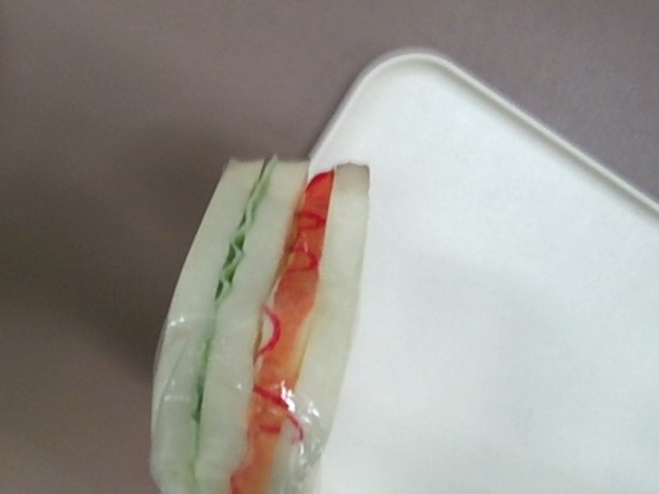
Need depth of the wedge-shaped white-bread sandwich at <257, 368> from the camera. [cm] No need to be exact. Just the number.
14
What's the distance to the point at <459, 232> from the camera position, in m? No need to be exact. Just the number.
0.33
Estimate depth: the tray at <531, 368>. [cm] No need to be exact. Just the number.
34
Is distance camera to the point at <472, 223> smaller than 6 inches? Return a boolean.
False
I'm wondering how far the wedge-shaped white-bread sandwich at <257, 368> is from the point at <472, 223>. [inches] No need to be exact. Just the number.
8
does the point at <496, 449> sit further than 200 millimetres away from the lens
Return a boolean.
True
